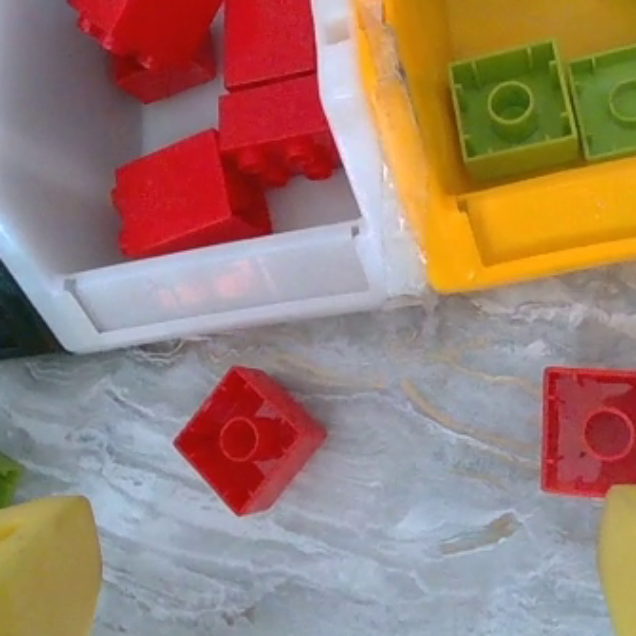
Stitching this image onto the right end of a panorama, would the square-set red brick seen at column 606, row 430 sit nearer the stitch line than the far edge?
no
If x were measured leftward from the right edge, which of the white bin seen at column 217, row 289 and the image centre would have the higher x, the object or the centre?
the object
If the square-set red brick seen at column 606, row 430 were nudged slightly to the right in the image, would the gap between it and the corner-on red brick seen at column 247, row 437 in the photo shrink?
no
